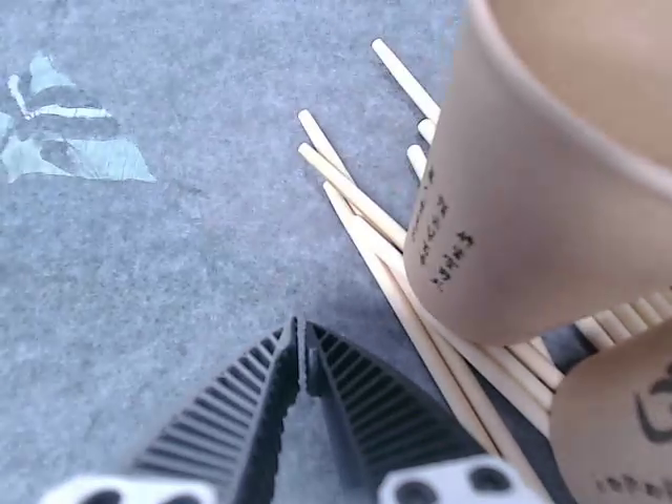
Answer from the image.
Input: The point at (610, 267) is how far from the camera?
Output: 7.5 centimeters
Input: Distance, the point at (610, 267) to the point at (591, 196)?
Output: 1.8 centimeters
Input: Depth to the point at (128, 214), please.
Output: 17.1 centimeters
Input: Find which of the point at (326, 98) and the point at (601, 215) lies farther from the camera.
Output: the point at (326, 98)
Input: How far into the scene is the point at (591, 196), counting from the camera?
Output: 6.3 centimeters
